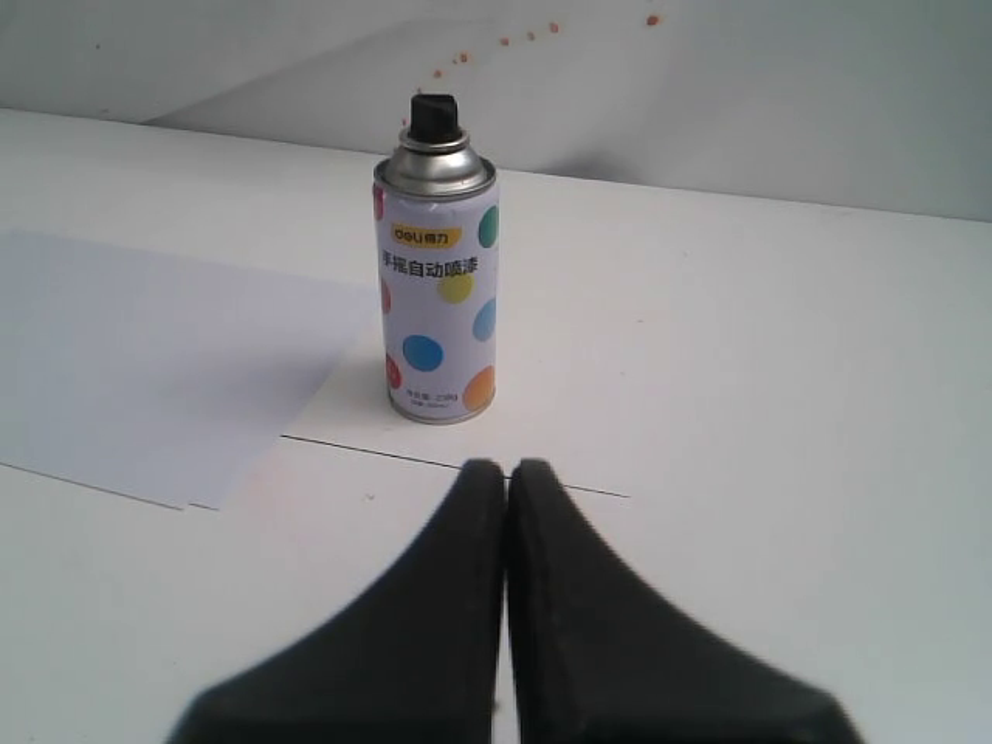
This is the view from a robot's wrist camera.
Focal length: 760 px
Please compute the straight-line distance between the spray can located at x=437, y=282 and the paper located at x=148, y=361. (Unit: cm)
20.0
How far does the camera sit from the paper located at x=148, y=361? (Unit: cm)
45.0
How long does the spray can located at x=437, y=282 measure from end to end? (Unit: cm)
16.8
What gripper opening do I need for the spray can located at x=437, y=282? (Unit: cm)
5.8
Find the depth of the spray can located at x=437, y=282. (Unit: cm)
36.3
